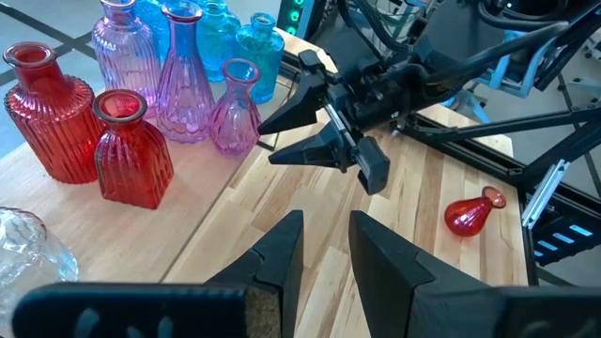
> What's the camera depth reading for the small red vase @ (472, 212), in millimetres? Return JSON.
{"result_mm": 529}
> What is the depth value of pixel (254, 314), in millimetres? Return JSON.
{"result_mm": 37}
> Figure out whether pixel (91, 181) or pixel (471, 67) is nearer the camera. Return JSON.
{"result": "pixel (471, 67)"}
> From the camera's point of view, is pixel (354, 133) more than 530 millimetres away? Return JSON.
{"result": false}
